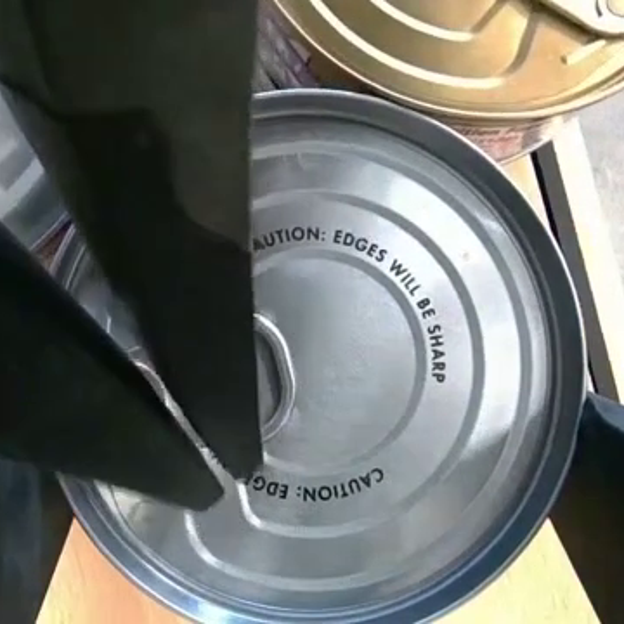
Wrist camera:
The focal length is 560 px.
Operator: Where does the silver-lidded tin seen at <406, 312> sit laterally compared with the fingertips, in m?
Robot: Right by 0.012 meters
